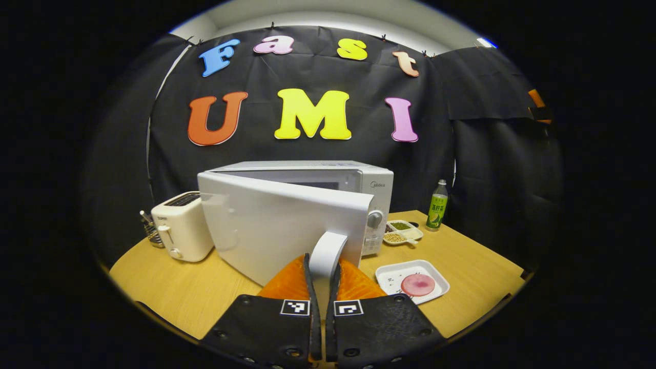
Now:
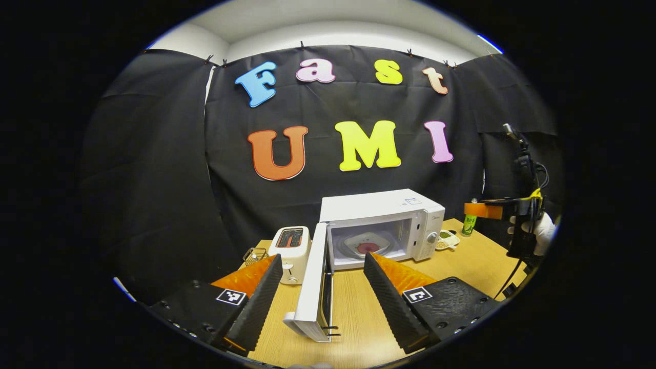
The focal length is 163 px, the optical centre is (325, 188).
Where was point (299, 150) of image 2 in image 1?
[233, 114]
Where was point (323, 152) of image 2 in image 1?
[260, 119]
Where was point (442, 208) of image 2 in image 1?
[386, 172]
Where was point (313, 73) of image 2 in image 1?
[271, 46]
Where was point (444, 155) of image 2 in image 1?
[407, 134]
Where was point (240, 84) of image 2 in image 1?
[202, 58]
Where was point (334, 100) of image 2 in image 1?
[284, 69]
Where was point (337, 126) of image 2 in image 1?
[280, 92]
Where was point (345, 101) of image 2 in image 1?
[297, 70]
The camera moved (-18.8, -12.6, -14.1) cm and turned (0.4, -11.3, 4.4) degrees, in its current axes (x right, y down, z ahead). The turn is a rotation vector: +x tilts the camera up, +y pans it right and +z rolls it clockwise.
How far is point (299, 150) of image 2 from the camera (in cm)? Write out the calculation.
Same point in image 1: (233, 114)
Lens distortion: too large to triangulate
Depth by eye ≈ 82.1 cm
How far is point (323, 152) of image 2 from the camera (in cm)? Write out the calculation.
Same point in image 1: (260, 119)
Lens distortion: too large to triangulate
Depth by eye ≈ 83.7 cm
